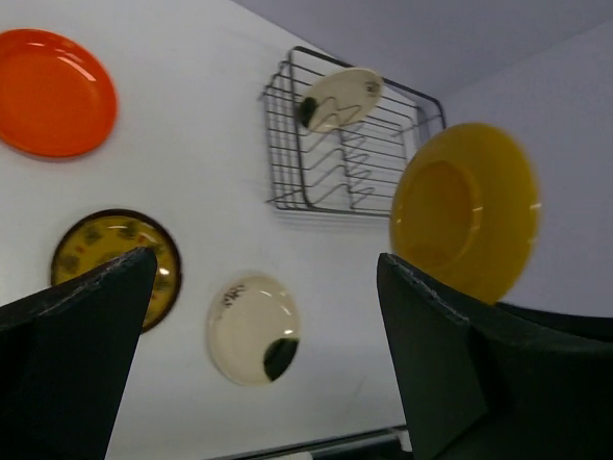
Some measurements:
[request] If only the left half of the picture were kept, would the part of the dark brown gold-patterned plate at (109,233) be cropped out?
[reply] no
[request] If a printed copy of the photo were rotated by 180 degrees once, where would the dark brown gold-patterned plate at (109,233) be, right or left?
[reply] right
